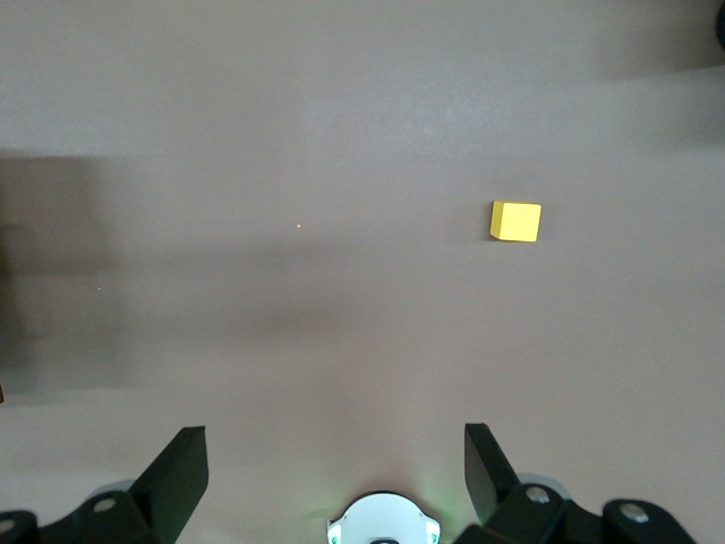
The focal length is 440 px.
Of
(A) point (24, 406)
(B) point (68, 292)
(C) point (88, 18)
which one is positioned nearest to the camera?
(C) point (88, 18)

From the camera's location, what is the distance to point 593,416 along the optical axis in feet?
2.257

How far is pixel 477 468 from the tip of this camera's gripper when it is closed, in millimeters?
54

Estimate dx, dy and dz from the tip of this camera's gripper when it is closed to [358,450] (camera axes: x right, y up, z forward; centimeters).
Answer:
(0.0, -22.7, 54.5)

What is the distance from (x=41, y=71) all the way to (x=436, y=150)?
0.539 meters

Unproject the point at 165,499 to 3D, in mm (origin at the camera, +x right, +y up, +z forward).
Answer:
(-55, -62, 119)

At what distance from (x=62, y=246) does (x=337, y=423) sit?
489 millimetres

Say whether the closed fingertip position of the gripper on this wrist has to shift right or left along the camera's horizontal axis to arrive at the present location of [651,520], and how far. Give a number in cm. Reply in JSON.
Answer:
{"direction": "right", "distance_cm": 7.2}

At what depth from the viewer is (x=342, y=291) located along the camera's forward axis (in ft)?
2.121

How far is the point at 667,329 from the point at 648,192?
21.1 cm

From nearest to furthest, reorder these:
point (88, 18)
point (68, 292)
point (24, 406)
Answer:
point (88, 18)
point (68, 292)
point (24, 406)

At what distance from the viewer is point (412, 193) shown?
24.08 inches

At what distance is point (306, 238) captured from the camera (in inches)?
24.76

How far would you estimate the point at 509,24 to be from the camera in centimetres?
55.9

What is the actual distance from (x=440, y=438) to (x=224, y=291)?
0.408 metres

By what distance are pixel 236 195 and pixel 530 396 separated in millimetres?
537

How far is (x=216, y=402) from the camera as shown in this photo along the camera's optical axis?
692 millimetres

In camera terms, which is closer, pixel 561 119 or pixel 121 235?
pixel 561 119

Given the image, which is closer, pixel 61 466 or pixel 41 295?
pixel 41 295

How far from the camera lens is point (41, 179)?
0.613m

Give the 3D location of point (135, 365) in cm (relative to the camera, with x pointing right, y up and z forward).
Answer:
(-35.9, -14.3, 67.9)

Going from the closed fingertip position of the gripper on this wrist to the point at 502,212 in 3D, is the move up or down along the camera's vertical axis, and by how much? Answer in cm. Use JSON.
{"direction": "up", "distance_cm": 14.1}

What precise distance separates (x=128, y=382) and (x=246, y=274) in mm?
266

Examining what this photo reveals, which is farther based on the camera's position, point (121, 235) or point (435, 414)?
point (435, 414)

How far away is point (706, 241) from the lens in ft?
2.036

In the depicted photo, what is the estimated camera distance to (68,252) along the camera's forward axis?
0.638m

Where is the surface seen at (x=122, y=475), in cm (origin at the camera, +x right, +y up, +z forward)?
(-40.6, -33.8, 72.7)
